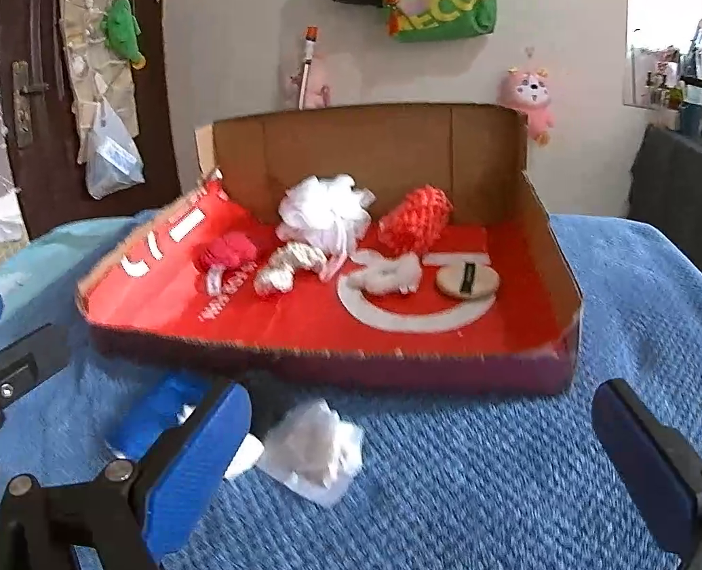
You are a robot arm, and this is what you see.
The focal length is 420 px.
- Compare the blue blanket at (486, 539) with the white scrunchie at (385, 273): which one is closer to the camera?
- It looks like the blue blanket is nearer.
- The round puff at (468, 280) — depth?
- Depth: 33.2 centimetres.
- Between the blue blanket at (486, 539) and the wall at (554, 3), what's the distance?
- They're about 138.4 centimetres apart.
- closer to camera: the red knit ball at (227, 251) or the crumpled white wrap at (313, 447)?
- The crumpled white wrap, I think.
- Next: the spot at pixel (623, 498) or the blue folded cloth at (161, 411), which is closer to the camera?
- That would be the spot at pixel (623, 498).
- Find the distance between the blue folded cloth at (161, 411) and the crumpled white wrap at (313, 447).
- approx 10.4 centimetres
